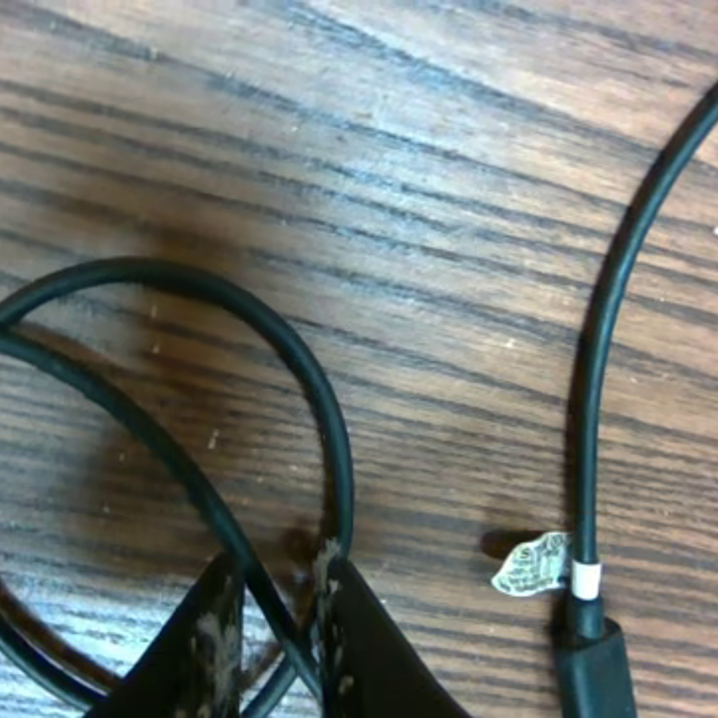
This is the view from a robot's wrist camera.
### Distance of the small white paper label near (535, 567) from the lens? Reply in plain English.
That's 105 millimeters.

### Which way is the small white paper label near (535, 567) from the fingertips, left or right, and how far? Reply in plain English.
Approximately 41 millimeters right.

